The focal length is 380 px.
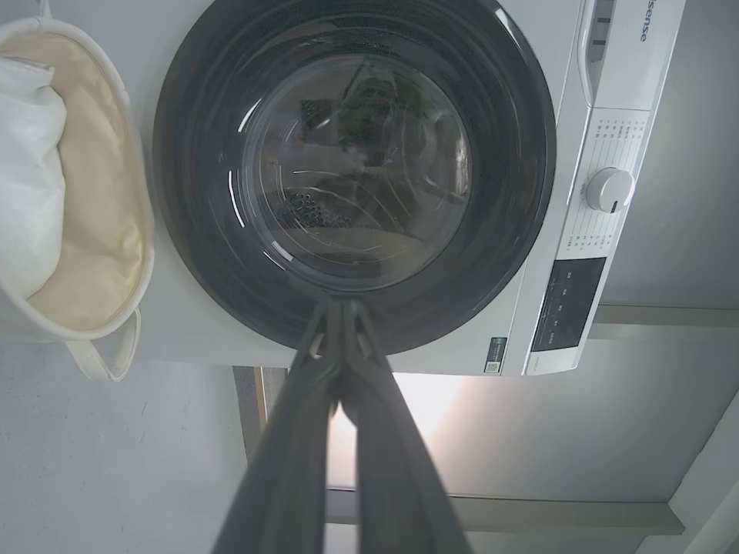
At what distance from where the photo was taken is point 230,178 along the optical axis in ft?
1.545

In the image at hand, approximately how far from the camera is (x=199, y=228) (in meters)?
0.475

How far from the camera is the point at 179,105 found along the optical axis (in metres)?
0.406

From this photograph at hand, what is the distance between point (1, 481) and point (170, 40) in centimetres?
65.3

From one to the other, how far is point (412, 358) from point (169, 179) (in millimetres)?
422

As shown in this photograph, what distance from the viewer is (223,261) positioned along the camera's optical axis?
497 mm

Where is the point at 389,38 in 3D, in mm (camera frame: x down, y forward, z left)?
(-267, 415, -22)

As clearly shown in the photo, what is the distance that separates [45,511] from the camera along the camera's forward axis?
23.06 inches

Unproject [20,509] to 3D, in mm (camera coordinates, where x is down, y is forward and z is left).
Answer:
(360, 533, 537)

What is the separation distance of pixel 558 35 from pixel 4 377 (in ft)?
2.726

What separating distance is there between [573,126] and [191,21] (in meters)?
0.448

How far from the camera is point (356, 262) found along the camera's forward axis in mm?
543

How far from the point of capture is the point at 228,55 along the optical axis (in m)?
0.399

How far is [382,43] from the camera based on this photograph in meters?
0.415

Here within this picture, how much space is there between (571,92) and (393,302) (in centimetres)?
32.8

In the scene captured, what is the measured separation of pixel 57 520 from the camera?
2.006 ft

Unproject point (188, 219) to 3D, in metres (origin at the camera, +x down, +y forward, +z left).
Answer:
(-0.073, 0.467, 0.232)
